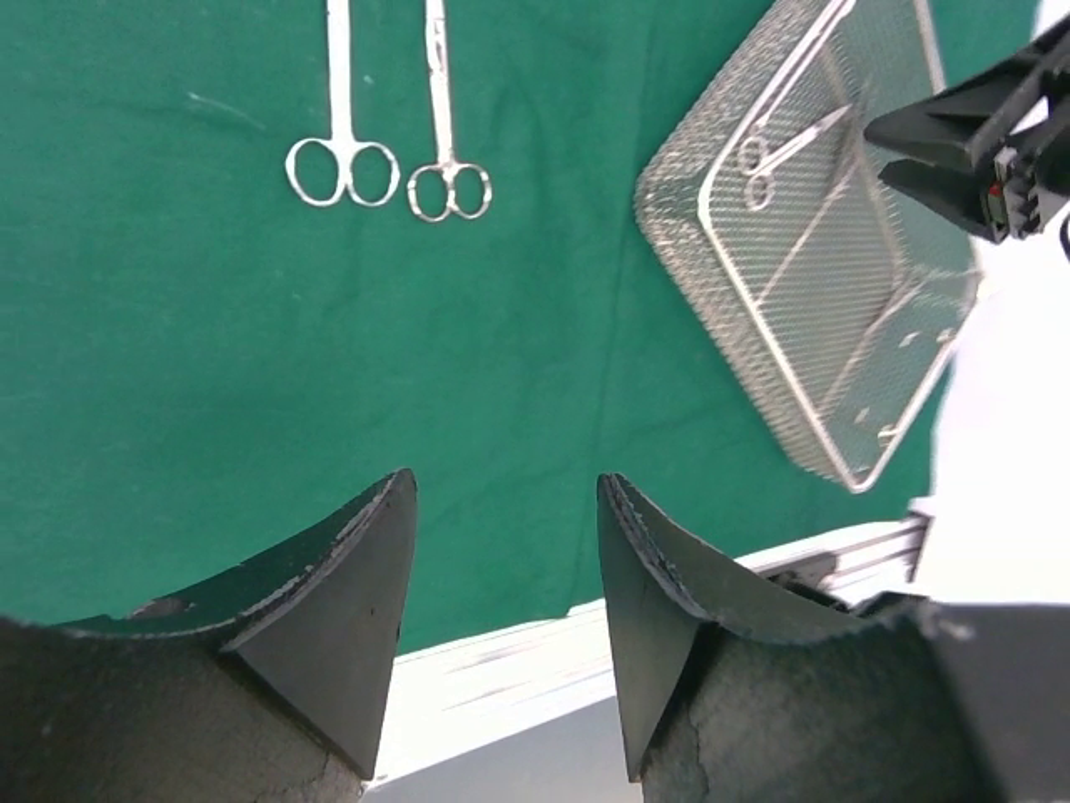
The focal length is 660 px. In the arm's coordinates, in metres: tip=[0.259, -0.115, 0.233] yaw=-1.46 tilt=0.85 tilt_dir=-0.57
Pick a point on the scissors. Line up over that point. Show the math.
Scissors: pixel (343, 146)
Where the gripper would land: (267, 346)
Offset right in the picture: about 0.043 m
Offset up in the picture: about 0.095 m
Picture right, in the arm's axes = (cos(yaw), sin(yaw)) = (cos(-1.46), sin(-1.46)) = (0.111, -0.994)
Picture up, in the arm's axes = (-sin(yaw), cos(yaw)) = (0.994, 0.111)
Move = offset right * picture right + offset up * picture up = 0.043 * (0.111, -0.994) + 0.095 * (0.994, 0.111) = (0.099, -0.032) m
Goal = tip + move = (0.259, -0.115) + (0.099, -0.032) = (0.358, -0.147) m
Distance to move = sqrt(0.099^2 + (-0.032)^2) = 0.104 m
Lined up to begin with (within 0.02 m)? 0.104 >= 0.02, so no
